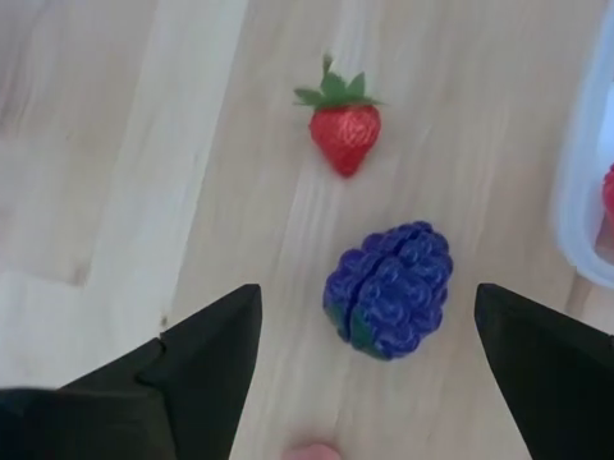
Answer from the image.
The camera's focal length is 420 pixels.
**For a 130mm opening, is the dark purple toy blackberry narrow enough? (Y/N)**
Y

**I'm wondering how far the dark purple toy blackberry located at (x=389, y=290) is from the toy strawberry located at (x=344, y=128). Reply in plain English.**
That's roughly 71mm.

